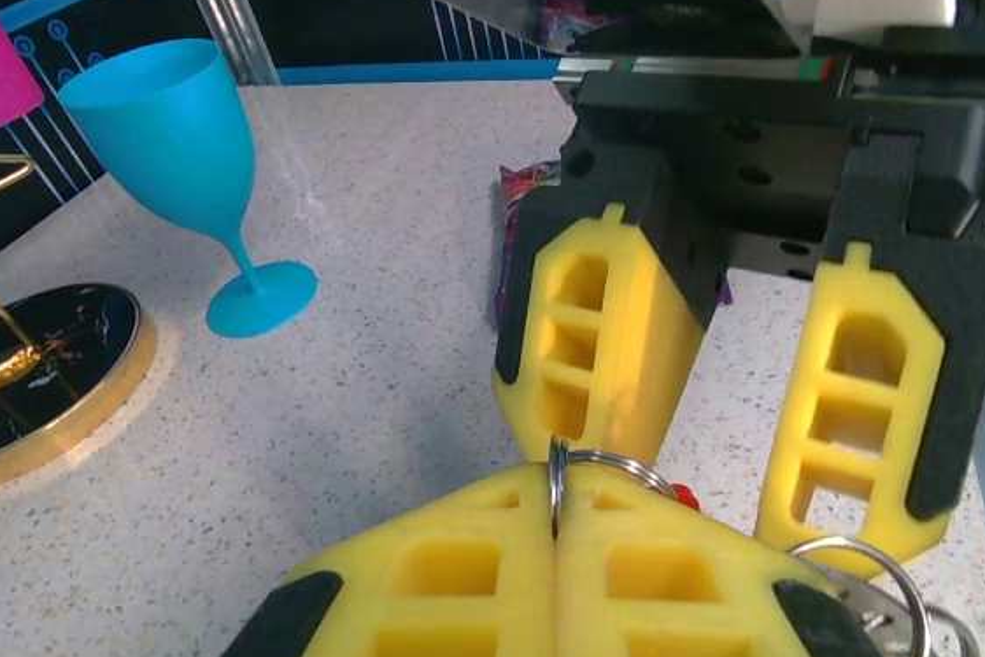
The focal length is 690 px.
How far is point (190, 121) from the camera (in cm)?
34.6
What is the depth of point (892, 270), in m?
0.098
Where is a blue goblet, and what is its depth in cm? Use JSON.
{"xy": [158, 114], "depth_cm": 33.4}
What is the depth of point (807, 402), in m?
0.103
